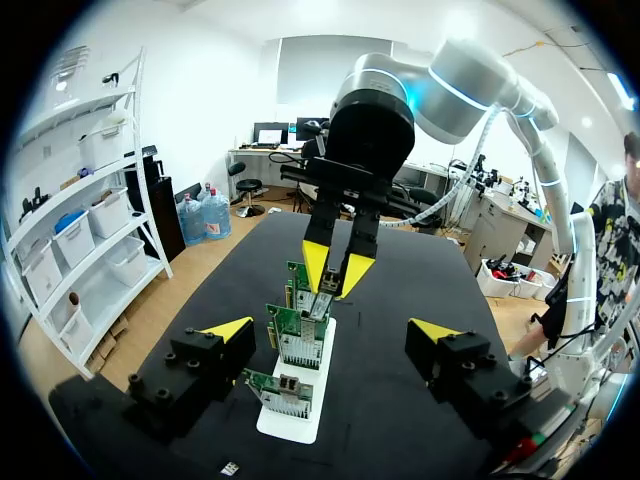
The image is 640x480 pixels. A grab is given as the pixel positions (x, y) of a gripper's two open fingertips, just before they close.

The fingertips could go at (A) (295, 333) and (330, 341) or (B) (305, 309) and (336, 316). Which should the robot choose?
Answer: B

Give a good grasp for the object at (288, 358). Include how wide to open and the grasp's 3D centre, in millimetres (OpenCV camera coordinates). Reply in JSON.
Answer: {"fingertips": [[255, 305], [339, 321]], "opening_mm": 86, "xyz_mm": [-33, 69, 197]}

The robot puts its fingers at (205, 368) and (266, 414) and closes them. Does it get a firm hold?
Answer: No

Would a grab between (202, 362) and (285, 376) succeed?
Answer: No

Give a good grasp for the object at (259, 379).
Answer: [[235, 368], [326, 400]]

